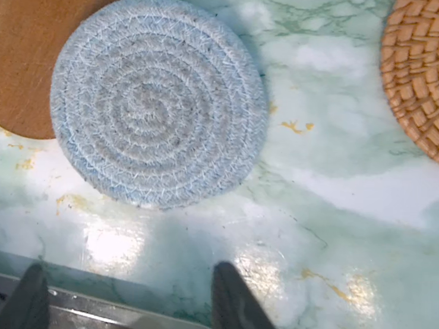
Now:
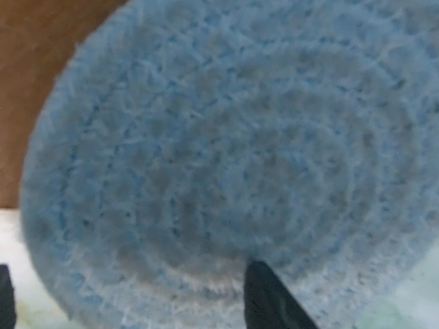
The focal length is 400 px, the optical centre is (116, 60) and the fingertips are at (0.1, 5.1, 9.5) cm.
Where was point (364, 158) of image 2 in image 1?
[189, 81]
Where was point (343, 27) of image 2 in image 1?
[143, 27]
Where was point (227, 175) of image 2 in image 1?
[126, 100]
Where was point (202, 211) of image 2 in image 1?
[124, 118]
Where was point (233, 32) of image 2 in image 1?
[102, 41]
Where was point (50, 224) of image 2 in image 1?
[65, 134]
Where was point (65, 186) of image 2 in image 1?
[65, 116]
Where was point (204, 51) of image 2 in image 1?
[95, 50]
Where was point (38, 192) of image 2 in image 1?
[56, 119]
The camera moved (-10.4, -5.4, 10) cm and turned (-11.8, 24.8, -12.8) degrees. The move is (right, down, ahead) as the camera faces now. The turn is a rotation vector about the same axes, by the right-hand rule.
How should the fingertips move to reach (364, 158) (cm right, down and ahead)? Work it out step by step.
Match in image 1: (189, 81)
Lens distortion: small
Corrected for the turn = (189, 81) rotated by (11.8, -24.8, 12.8) degrees = (16, -7)
Disparity in x = 16 - 364 = -348 px
Pixels from centre = 16 - 116 = -100 px
Depth = (focal length * move right - pixels from centre * move ahead) / disparity = (400 * (-10.4) - (-100) * 10) / (-348) = (-4160 - (-1000)) / (-348) = -3160 / (-348) = 9.1 cm
Right of the camera = (x - centre x) * depth / focal length = (364 - 116) * 9.1 / 400 = 5.6 cm
Down from the camera = (y - centre y) * depth / focal length = (158 - 60) * 9.1 / 400 = 2.2 cm
From the fingertips = (right, down, depth) - fingertips = (5.6, 2.2, 9.1) - (0.1, 5.1, 9.5) = (5.5, -2.9, -0.4) cm
Would the fingertips close on that exact spot? no
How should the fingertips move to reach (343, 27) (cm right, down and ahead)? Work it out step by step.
Match in image 1: (143, 27)
Lens distortion: small
Corrected for the turn = (143, 27) rotated by (11.8, -24.8, 12.8) degrees = (-21, -78)
Disparity in x = -21 - 343 = -364 px
Pixels from centre = -21 - 116 = -137 px
Depth = (focal length * move right - pixels from centre * move ahead) / disparity = (400 * (-10.4) - (-137) * 10) / (-364) = (-4160 - (-1370)) / (-364) = -2790 / (-364) = 7.7 cm
Right of the camera = (x - centre x) * depth / focal length = (343 - 116) * 7.7 / 400 = 4.4 cm
Down from the camera = (y - centre y) * depth / focal length = (27 - 60) * 7.7 / 400 = -0.6 cm
From the fingertips = (right, down, depth) - fingertips = (4.4, -0.6, 7.7) - (0.1, 5.1, 9.5) = (4.3, -5.7, -1.8) cm
Would the fingertips close on that exact spot? no
